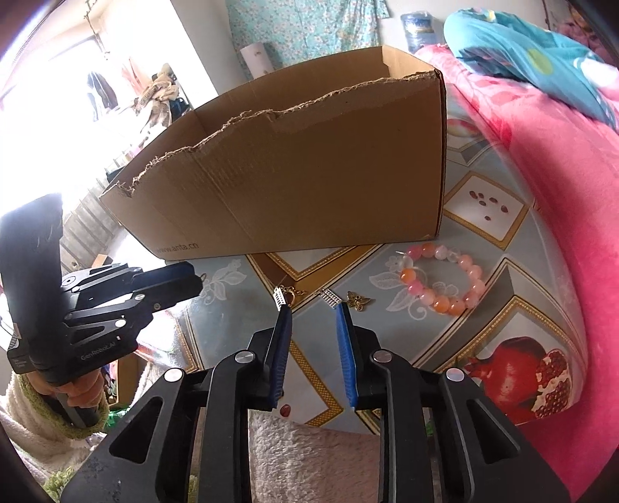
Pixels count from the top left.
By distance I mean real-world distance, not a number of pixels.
The estimated distance from the point at [233, 89] to the point at [301, 331] is 12.7 inches.
Relative to the camera, the point at [392, 171] sits at a depth of 4.5 inches.
Between the point at [348, 457] and the point at [233, 89], the nearer to the camera turns out to be the point at [348, 457].
When the point at [195, 100] and the point at [477, 245] are compared by camera distance, the farther is the point at [195, 100].
The point at [291, 369] is at a depth of 5.1 inches.
The depth of the point at [301, 331] is 5.7 inches.
The distance of the point at [477, 245] from the point at [291, 369] is about 5.8 inches.
The real-world distance between the point at [348, 457] and the point at [195, 100] is approximately 83.9 inches.
